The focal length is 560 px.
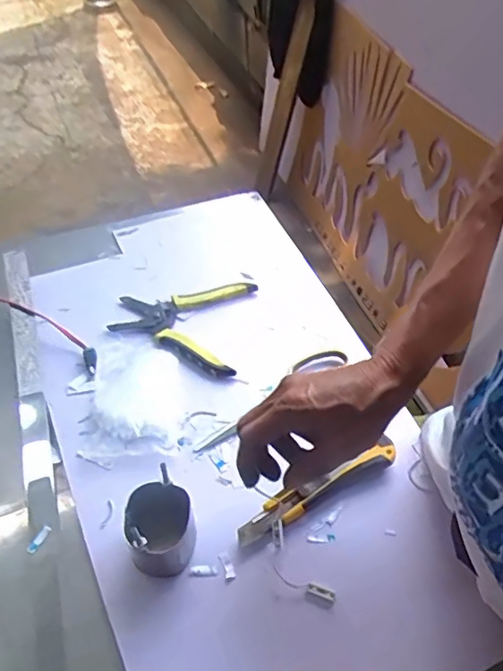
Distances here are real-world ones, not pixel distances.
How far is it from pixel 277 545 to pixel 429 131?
125.0 centimetres

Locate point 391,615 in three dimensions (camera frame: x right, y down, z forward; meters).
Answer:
(0.115, 0.231, 0.431)

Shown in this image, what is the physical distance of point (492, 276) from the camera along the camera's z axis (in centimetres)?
34.1

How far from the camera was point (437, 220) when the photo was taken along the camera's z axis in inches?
56.90

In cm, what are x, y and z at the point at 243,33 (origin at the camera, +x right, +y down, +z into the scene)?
(-1.8, -113.1, 230.2)

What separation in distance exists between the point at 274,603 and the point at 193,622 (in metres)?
0.067

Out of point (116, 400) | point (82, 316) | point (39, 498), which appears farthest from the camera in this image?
point (82, 316)

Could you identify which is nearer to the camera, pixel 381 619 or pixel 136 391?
pixel 381 619

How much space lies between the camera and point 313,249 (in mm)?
1968

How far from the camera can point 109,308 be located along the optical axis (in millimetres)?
702

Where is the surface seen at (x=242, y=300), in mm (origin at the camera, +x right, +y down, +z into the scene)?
(-9, -40, 691)

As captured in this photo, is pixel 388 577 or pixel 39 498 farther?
pixel 39 498

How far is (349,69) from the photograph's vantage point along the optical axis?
5.380 feet

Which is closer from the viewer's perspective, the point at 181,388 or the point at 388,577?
the point at 388,577

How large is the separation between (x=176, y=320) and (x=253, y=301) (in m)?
0.095

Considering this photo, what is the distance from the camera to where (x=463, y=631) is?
414 mm

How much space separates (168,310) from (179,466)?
0.207 m

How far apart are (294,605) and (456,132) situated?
4.150 feet

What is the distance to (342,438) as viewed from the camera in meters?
0.399

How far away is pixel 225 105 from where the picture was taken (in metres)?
2.757

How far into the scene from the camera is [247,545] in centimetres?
47.4

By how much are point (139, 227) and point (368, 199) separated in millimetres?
1071

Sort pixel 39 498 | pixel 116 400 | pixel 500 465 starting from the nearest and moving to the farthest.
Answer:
pixel 500 465, pixel 39 498, pixel 116 400
